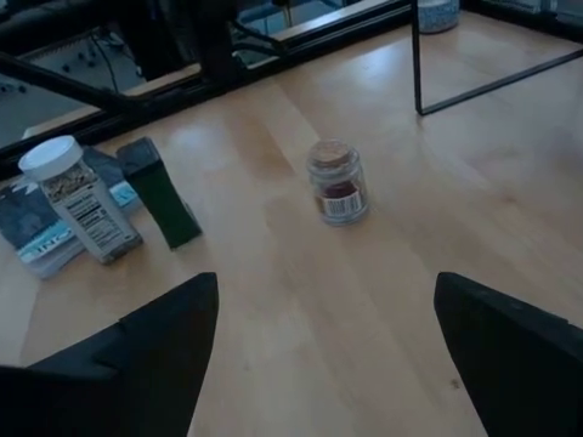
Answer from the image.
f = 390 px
Could a parallel gripper set to 8 centimetres close around the white-lidded jar seen at (51, 164)?
Answer: yes
Size comparison between the small cork-topped jar seen at (335, 170) and the white-lidded jar seen at (51, 164), please. Which is bigger?
Answer: The white-lidded jar wins.
Planning a pinch grasp on the small cork-topped jar seen at (335, 170): how wide is it (cm)?
Answer: Approximately 3.7 centimetres.
Looking at this photo, what's the depth of the small cork-topped jar seen at (335, 170) (cm)?
Answer: Estimated at 28.4 centimetres.
